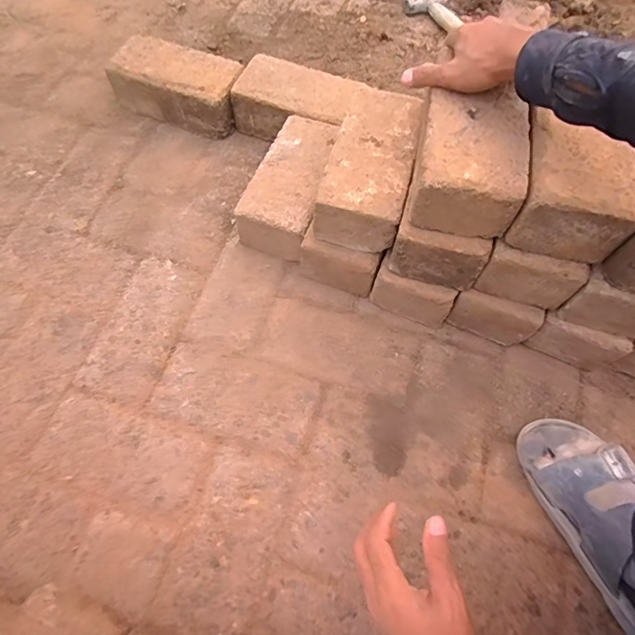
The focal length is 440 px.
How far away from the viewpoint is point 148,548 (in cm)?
48.9

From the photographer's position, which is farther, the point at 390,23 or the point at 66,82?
the point at 390,23

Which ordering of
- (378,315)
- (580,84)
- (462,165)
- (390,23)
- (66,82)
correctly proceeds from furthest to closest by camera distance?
(390,23) → (66,82) → (378,315) → (462,165) → (580,84)

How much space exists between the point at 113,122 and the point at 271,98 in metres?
0.299

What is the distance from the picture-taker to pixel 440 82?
1.510 ft

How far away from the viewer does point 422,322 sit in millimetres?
611

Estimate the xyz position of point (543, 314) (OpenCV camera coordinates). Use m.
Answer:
(0.276, -0.004, 0.536)

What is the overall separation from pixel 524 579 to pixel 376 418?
0.774 feet

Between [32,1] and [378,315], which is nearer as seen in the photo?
[378,315]

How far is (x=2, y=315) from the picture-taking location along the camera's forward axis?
607mm

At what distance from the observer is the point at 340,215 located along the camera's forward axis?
20.21 inches

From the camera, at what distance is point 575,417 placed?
56.3cm

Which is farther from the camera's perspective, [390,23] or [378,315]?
[390,23]

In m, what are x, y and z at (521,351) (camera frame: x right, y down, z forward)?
(0.279, 0.047, 0.602)

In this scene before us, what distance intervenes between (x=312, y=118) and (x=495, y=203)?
361 millimetres

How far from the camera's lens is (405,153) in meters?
0.536

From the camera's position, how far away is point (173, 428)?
547 millimetres

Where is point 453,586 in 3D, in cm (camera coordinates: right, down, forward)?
(10.5, 20.8, 34.0)

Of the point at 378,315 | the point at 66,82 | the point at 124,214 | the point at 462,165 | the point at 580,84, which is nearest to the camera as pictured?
the point at 580,84

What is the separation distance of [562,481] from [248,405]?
0.375m

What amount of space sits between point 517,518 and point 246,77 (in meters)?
0.733

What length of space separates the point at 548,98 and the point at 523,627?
20.88 inches

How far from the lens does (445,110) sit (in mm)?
457
